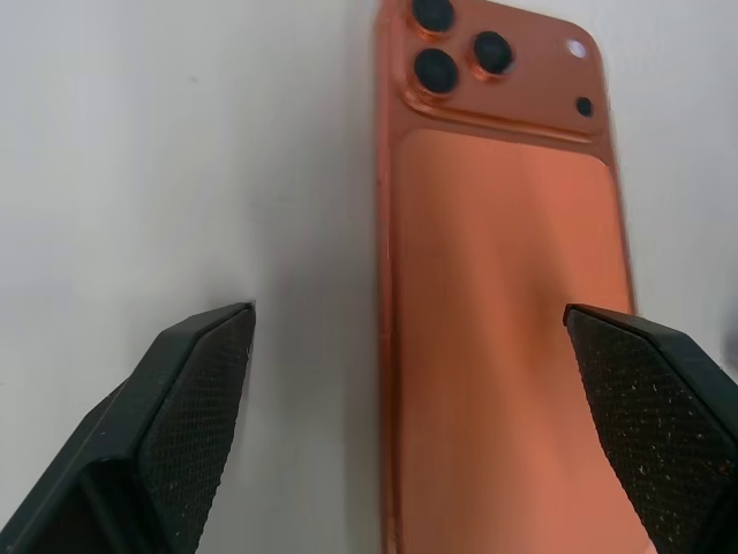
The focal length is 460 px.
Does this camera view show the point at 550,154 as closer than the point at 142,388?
No

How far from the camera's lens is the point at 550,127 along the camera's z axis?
0.122 metres

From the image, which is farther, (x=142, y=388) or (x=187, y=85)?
(x=187, y=85)

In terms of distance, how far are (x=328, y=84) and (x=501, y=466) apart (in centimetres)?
9.8

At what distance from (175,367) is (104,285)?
0.125 feet

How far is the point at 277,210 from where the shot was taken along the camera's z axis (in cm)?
10.5

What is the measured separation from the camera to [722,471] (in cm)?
5.7

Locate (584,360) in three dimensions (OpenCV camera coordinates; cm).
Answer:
(4.4, 1.7, 9.2)

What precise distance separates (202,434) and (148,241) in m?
0.045

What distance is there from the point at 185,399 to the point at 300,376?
3.7cm

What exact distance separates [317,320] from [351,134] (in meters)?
0.047

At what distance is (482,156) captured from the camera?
107 mm

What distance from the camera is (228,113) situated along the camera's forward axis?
0.105 meters

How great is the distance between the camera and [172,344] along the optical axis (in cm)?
7.2

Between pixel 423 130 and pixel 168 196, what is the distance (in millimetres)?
58

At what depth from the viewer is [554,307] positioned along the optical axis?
0.108 metres

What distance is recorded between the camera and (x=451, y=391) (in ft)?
0.310

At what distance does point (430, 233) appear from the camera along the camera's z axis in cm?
9.9

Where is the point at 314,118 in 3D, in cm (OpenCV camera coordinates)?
(-1.3, -3.9, 11.1)

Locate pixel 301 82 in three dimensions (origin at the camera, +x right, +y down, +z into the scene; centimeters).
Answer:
(-1.7, -4.8, 11.1)

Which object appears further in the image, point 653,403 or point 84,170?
point 84,170
